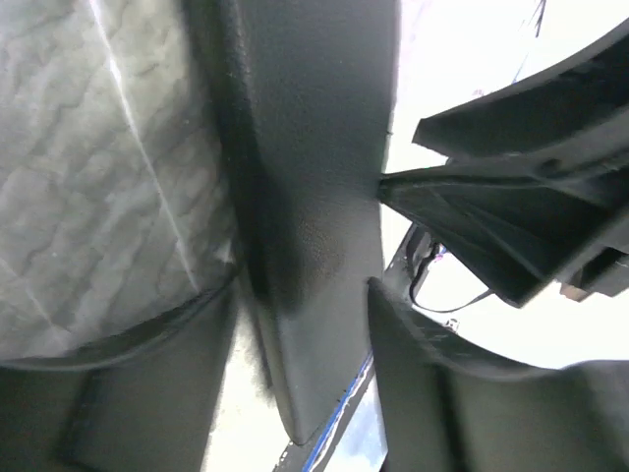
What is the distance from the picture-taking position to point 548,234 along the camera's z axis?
0.14m

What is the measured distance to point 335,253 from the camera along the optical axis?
0.17 meters

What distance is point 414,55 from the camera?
0.22m

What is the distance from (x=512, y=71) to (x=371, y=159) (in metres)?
0.39

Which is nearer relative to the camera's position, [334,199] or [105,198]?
[105,198]

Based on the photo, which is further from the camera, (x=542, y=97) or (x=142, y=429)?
(x=542, y=97)

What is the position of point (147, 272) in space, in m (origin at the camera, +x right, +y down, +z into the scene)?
(-0.050, 0.010, 0.116)

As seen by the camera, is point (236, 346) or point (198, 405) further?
point (236, 346)

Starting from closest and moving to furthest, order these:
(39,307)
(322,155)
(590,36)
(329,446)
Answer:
1. (39,307)
2. (322,155)
3. (329,446)
4. (590,36)

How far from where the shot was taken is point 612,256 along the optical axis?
0.440 feet

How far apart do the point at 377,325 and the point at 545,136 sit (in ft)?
0.41

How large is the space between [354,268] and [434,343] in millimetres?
108

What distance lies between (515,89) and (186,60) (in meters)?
0.14

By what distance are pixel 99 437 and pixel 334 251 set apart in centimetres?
12.2

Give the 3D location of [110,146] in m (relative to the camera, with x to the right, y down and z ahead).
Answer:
(-0.049, -0.023, 0.093)

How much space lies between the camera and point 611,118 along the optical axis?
10.8 cm

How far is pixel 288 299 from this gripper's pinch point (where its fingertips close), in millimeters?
13

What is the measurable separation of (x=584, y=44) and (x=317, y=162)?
1.733 feet

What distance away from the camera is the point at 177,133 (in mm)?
108

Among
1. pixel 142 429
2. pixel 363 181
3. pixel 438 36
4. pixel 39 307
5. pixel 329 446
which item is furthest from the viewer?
pixel 329 446

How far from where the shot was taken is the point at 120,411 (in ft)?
0.21

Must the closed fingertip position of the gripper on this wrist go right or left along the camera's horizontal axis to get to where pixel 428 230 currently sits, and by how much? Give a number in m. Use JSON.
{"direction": "right", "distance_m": 0.059}

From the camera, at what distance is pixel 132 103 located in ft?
0.31

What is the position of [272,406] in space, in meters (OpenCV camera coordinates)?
(-0.024, 0.098, 0.223)

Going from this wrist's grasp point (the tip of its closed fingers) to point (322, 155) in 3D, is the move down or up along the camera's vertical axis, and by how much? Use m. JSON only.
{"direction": "up", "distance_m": 0.048}

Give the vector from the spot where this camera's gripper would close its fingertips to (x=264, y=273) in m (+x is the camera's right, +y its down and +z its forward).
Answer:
(-0.012, -0.004, -0.004)

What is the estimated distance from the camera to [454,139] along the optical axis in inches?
7.74
